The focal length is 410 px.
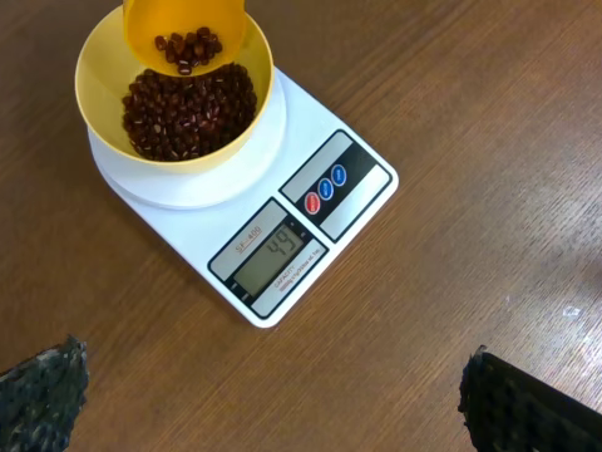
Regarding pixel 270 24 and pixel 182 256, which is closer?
pixel 182 256

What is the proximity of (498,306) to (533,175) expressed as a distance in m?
0.110

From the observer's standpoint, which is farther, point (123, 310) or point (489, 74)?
point (489, 74)

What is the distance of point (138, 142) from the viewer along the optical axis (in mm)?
271

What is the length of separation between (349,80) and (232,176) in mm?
138

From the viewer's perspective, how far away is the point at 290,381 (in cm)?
28.3

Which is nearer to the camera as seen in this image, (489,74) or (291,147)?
(291,147)

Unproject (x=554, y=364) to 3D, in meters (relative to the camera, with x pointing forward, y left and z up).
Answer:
(0.295, -0.180, -0.098)

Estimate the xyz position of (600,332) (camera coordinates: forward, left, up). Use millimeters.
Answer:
(303, -216, -77)

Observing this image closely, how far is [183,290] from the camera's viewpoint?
11.55 inches

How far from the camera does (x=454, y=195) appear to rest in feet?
1.056

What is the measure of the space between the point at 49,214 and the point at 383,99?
0.280m

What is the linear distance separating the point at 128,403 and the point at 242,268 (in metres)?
0.122

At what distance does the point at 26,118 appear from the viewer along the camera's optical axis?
1.051 ft

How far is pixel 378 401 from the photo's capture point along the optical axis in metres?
0.283

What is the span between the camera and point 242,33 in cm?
25.8

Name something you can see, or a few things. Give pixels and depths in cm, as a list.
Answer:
- display (279,246): 28.6 cm

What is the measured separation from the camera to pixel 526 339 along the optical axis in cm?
29.8
